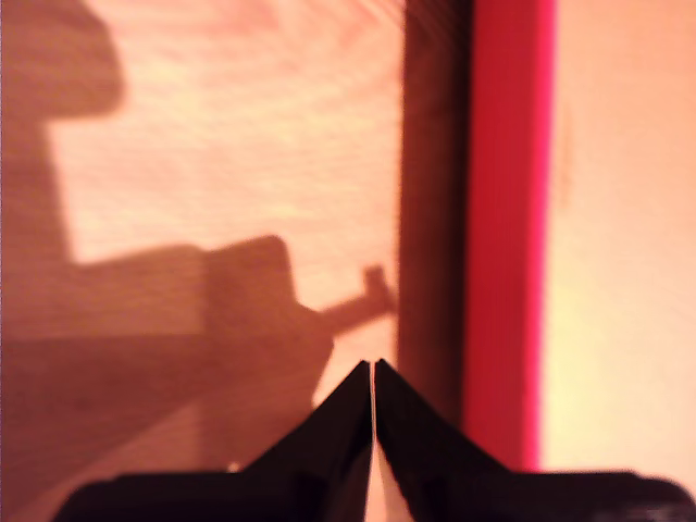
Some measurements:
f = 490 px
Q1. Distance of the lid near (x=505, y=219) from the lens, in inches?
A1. 5.7 in.

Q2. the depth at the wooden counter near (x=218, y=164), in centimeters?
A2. 14.0 cm.

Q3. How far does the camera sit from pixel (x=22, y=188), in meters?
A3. 0.112 m.

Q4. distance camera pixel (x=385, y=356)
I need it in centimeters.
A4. 17.8 cm.

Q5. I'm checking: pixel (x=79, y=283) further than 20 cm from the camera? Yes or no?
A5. No.

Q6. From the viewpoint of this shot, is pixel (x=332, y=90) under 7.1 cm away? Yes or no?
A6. No.

